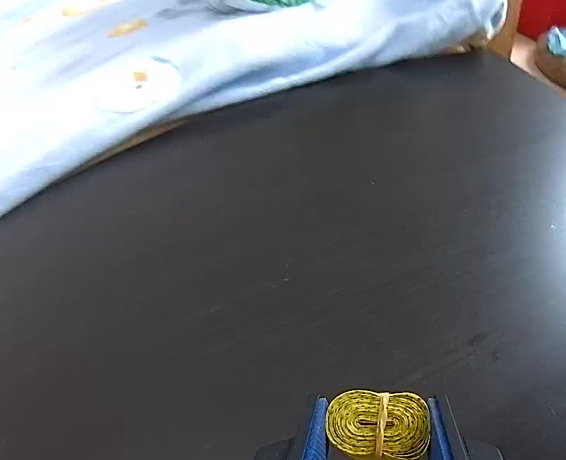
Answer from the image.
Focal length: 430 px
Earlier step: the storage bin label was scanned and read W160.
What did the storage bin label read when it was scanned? W160
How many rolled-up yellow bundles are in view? There is one rolled-up yellow bundle.
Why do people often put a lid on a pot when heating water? The lid keeps heat in, so the water boils sooner.
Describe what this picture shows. A gripper holds a yellow rolled-up bundle over a dark tabletop, with a pale patterned cloth lying along the far side.
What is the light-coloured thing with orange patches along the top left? A patterned cloth
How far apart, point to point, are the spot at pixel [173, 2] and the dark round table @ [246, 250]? About 608 mm.
